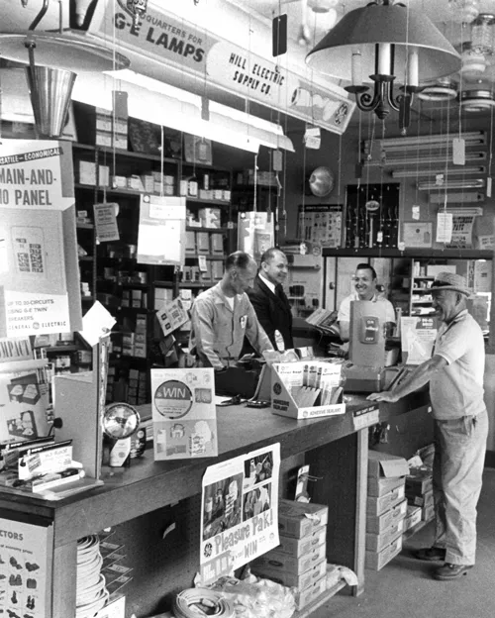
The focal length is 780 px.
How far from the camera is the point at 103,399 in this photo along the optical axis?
8.30 feet

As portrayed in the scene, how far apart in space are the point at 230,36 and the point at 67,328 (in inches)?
159

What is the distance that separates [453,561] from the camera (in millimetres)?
4672

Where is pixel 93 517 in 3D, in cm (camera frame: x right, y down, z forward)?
(-47, 64, 239)

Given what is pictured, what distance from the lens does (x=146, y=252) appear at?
5.38 meters

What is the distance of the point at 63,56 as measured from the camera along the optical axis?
2609 millimetres

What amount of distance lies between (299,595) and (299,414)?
0.89 metres

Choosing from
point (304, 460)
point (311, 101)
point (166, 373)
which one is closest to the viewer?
point (166, 373)

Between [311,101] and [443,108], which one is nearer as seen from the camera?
[311,101]

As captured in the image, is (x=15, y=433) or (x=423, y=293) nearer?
(x=15, y=433)

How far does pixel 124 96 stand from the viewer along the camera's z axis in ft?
15.7

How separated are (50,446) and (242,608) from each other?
1.50m

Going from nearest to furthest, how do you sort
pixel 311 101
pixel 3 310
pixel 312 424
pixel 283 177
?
pixel 3 310
pixel 312 424
pixel 311 101
pixel 283 177

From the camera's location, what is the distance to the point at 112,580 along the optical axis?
9.62 feet

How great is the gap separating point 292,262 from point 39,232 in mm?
9274

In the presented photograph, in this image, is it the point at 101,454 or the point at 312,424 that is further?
the point at 312,424

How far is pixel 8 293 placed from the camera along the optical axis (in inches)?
87.3

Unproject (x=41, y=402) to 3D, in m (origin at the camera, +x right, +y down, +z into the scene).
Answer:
(-0.69, 0.31, 2.62)

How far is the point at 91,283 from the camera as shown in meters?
8.07

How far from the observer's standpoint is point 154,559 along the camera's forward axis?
3.37 m

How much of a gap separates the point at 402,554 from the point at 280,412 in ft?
5.72

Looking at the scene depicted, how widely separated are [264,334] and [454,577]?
248 centimetres

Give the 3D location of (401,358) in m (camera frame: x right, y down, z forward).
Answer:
(1.28, 0.41, 6.54)
